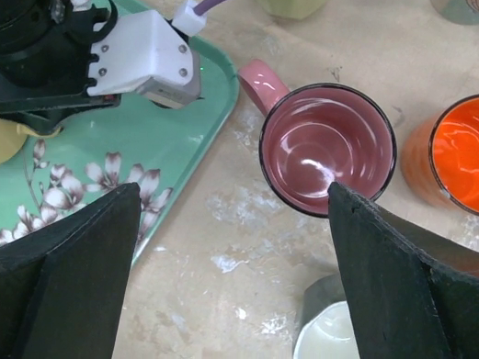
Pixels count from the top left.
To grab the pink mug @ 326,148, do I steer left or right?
I'm going with right.
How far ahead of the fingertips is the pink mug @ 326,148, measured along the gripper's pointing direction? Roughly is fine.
Still 163 mm.
